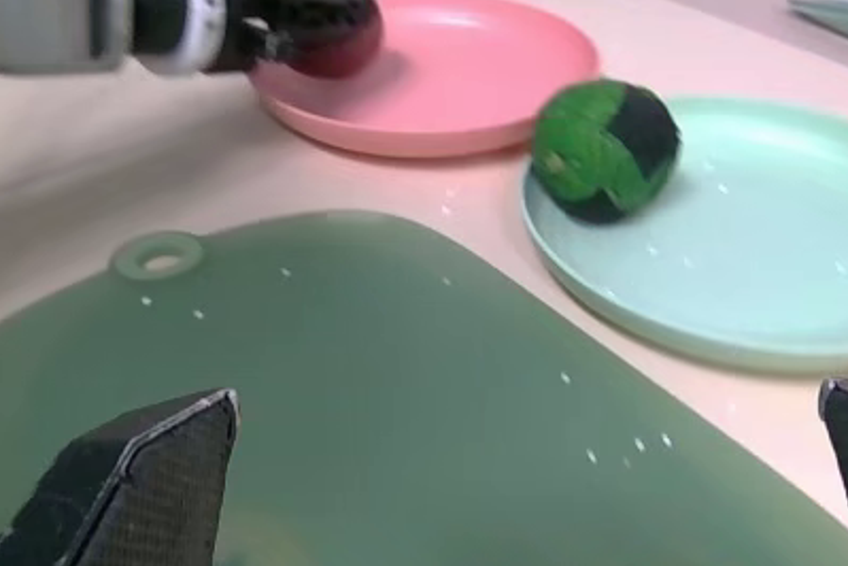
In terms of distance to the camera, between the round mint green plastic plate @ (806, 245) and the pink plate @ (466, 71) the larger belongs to the pink plate.
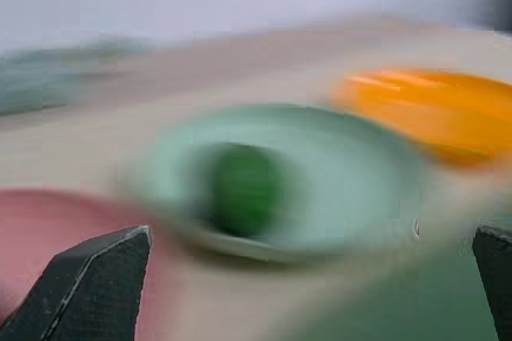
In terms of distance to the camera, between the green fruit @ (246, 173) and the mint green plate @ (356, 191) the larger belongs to the mint green plate.
